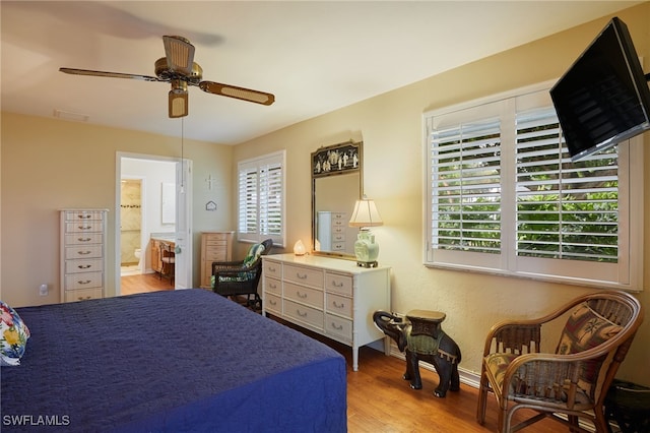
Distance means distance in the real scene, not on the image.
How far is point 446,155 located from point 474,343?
5.00ft

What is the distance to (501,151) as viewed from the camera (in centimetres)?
245

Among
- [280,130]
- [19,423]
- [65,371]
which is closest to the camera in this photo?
[19,423]

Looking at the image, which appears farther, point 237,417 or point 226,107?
point 226,107

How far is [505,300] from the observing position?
2443 millimetres

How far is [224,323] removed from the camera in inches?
77.4

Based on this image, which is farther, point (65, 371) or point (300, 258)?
point (300, 258)

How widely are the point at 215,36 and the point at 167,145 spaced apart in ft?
10.7

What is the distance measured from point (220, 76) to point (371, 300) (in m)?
2.36

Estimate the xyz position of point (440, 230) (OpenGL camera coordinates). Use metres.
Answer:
(0.97, -0.12, -2.81)

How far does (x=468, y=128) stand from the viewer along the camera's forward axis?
264cm

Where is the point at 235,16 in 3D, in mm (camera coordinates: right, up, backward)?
(-548, 1218, -2029)

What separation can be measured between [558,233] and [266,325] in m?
1.96

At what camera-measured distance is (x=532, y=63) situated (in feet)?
7.62

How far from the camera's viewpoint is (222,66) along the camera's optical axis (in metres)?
2.68

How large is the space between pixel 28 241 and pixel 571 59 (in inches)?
225

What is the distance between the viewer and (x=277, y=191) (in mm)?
4621

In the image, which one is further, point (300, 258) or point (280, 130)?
point (280, 130)

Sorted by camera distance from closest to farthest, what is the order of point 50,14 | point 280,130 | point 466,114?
point 50,14 < point 466,114 < point 280,130

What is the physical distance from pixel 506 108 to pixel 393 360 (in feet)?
7.59

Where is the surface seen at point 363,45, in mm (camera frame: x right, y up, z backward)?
(269, 1208, -2348)

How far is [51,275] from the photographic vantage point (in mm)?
4195

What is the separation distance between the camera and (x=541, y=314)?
227 centimetres
